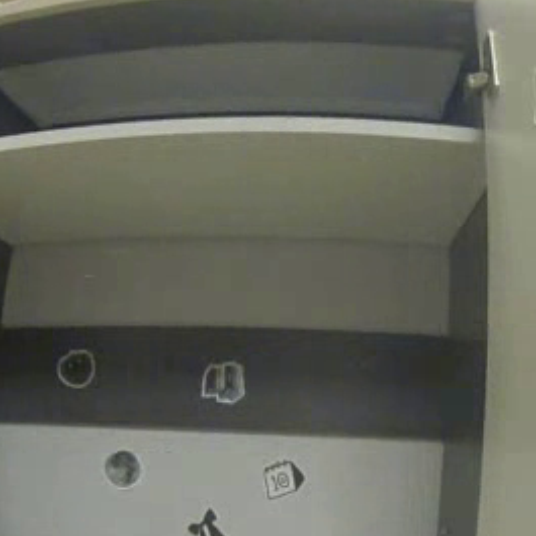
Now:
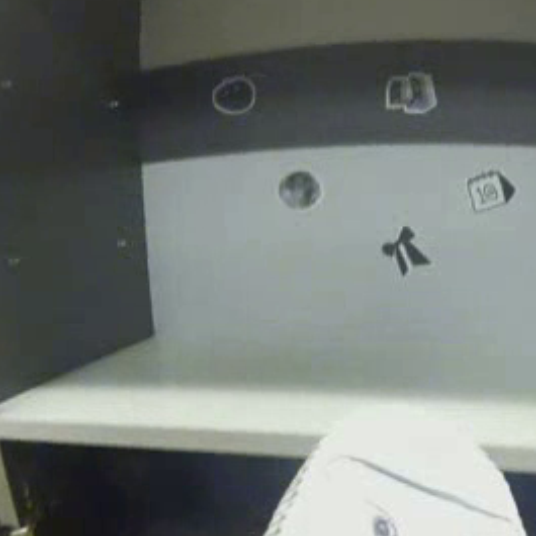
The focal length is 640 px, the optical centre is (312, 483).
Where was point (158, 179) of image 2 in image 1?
[5, 441]
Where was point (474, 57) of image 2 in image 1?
[281, 350]
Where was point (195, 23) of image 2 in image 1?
[53, 284]
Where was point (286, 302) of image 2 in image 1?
out of view
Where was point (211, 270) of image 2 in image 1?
[43, 526]
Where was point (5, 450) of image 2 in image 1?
out of view
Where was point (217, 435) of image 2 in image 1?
out of view
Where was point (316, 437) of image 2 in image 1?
out of view
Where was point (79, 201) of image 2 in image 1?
out of view
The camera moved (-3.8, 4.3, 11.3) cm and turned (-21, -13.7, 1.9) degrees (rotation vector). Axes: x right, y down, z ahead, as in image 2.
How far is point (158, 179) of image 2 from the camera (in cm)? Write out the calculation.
Match in image 1: (5, 441)
Lens distortion: too large to triangulate
Depth by eye ~ 55.1 cm
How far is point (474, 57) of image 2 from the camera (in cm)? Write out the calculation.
Match in image 1: (281, 350)
Lens distortion: too large to triangulate
Depth by eye ~ 43.1 cm
